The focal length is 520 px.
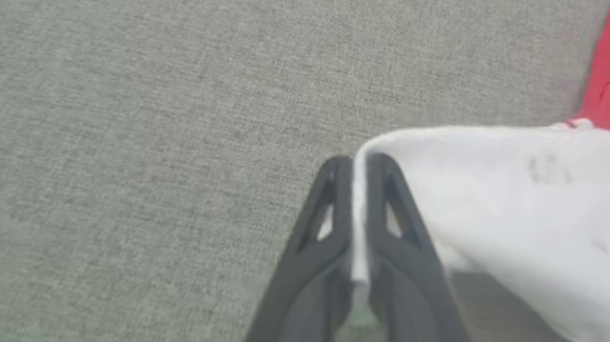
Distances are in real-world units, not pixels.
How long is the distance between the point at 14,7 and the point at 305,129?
0.411ft

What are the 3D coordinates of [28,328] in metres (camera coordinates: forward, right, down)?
(0.143, -0.070, 0.040)

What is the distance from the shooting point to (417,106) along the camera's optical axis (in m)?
0.193

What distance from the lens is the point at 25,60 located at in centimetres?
19.3

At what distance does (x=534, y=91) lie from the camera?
20.4cm

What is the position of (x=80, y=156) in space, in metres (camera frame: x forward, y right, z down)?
(0.171, -0.069, -0.005)

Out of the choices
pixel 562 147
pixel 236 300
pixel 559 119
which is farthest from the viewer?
pixel 559 119

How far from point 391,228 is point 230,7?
6.25 inches

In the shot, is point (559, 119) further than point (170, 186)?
Yes

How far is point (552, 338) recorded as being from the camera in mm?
147

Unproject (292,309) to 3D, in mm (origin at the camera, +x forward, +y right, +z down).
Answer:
(71, -2, 18)

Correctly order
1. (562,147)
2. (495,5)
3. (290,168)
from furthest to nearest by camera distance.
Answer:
(495,5)
(290,168)
(562,147)

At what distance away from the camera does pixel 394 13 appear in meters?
0.225

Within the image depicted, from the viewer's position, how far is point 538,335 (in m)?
0.148

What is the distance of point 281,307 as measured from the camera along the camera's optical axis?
0.071 m

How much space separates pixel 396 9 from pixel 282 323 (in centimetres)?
18.9

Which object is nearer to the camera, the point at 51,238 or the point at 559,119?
the point at 51,238

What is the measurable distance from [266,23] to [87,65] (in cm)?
6.8

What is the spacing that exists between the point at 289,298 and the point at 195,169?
105mm

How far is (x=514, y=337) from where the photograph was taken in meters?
0.147

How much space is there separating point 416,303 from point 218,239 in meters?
0.096

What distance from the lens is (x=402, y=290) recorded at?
73 millimetres
